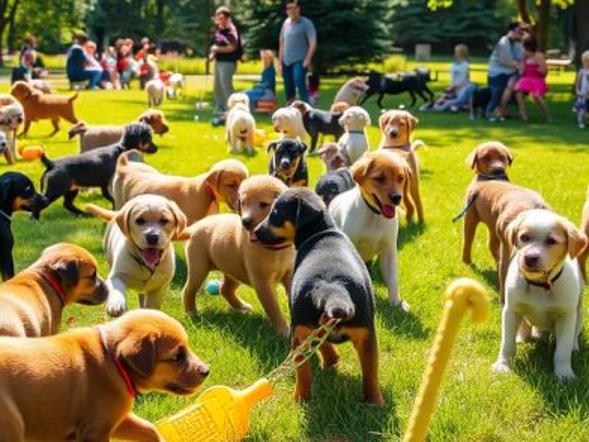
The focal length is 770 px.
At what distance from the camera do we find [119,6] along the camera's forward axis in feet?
242

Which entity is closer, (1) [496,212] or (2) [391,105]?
(1) [496,212]

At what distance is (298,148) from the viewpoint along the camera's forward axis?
8.05 metres

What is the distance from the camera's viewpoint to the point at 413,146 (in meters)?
8.81

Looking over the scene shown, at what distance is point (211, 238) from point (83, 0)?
5695 cm

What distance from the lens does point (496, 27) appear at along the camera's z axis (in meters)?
64.7

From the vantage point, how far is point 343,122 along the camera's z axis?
1060 centimetres

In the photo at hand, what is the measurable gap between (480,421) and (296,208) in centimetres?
171

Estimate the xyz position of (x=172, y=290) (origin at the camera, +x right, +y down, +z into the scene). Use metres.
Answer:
(-1.05, 0.60, 6.71)

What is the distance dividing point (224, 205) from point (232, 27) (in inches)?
446

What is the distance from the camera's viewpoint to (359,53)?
32.8m

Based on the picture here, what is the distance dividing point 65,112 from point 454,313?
15714 millimetres

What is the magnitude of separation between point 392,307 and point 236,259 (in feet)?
4.17

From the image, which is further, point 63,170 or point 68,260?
point 63,170

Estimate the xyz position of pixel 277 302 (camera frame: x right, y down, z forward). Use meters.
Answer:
(-0.12, 0.57, 5.45)

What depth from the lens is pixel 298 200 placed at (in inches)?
193

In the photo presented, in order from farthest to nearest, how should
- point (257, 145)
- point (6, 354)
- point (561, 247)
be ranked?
point (257, 145), point (561, 247), point (6, 354)

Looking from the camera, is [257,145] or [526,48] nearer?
[257,145]

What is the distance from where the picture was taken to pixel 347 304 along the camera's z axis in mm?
4086

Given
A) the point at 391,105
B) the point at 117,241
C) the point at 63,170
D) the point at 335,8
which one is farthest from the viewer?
the point at 335,8

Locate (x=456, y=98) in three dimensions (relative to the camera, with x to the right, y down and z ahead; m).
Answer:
(4.74, -3.59, 22.05)

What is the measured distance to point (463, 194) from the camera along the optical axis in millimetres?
10072

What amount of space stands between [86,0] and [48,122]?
43140 mm
